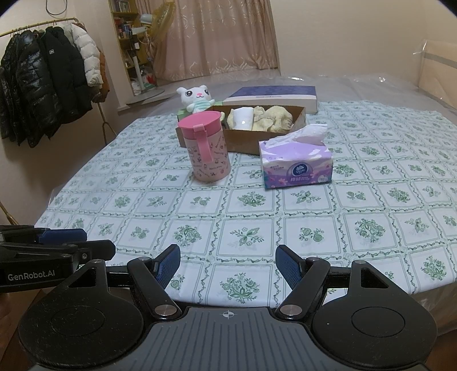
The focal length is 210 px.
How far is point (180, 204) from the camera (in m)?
0.423
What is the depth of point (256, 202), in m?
0.386
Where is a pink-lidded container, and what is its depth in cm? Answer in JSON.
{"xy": [202, 128], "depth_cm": 38.8}
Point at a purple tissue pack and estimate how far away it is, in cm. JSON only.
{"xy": [291, 164], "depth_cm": 37.1}
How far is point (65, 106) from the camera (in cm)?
83.7
